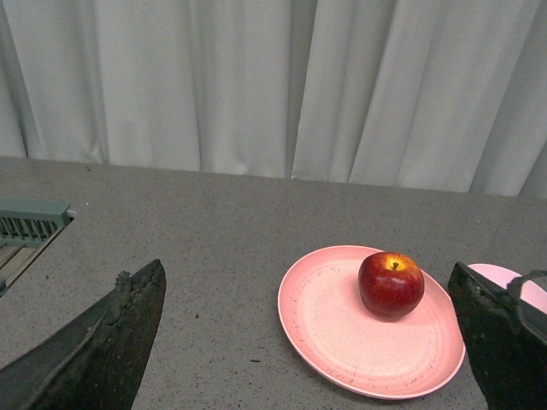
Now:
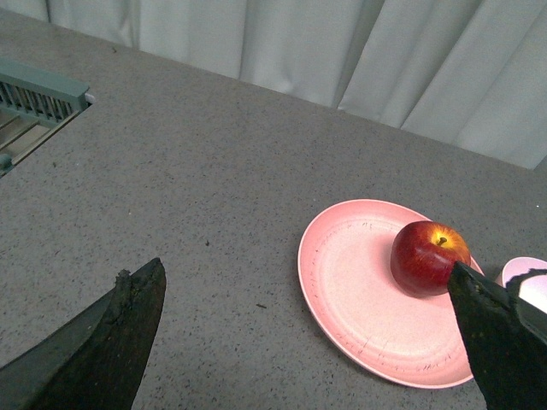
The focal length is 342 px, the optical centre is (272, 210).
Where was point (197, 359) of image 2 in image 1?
out of view
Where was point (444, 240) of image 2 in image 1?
[397, 264]
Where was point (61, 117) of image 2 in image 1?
[46, 236]
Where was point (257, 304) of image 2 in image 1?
[251, 360]
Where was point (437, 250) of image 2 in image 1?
[391, 274]
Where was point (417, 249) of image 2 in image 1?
[376, 277]
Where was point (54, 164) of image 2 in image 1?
[46, 277]
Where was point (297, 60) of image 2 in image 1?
[247, 145]
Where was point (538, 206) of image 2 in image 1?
[478, 221]
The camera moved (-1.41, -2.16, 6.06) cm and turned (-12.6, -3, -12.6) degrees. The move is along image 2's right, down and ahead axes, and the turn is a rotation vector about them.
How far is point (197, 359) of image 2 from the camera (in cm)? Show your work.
Match in image 1: out of view, so can't triangulate
Estimated depth ≈ 30.3 cm
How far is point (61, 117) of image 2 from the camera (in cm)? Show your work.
Match in image 1: (46, 236)
Lens distortion: small
With the camera's turn undone = (46, 236) rotated by (12.6, 3, 12.6) degrees = (74, 114)
Disparity in x = 74 - 61 = 13 px
Pixels from centre = 74 - 272 = -198 px
Depth = (focal length * move right - pixels from centre * move ahead) / disparity = (342 * (-1.41) - (-198) * 6.06) / 13 = (-482.22 - (-1199.88)) / 13 = 717.66 / 13 = 55.2 cm
